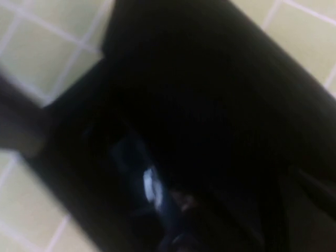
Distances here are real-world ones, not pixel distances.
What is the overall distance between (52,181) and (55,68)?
7.8 cm

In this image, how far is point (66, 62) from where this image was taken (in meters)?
0.210

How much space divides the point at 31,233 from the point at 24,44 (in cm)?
12.3

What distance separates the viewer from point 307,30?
19.7cm

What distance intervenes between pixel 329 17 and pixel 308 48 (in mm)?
27

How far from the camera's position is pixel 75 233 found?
0.191m

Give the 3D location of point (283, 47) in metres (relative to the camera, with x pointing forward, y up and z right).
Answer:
(0.193, 0.051, 0.070)

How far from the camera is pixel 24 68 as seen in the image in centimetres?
21.3

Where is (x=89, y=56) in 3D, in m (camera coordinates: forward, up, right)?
(0.208, 0.050, -0.050)

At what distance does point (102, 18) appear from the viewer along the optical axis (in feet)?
0.690

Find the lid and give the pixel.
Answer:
[210, 78]

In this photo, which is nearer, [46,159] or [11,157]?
[46,159]

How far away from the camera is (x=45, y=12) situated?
21.8cm

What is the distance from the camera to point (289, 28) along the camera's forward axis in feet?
0.644

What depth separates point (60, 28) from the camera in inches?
8.44

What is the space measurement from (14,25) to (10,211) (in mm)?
124

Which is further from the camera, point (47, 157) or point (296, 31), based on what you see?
point (296, 31)

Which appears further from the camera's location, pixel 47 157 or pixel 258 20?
pixel 258 20
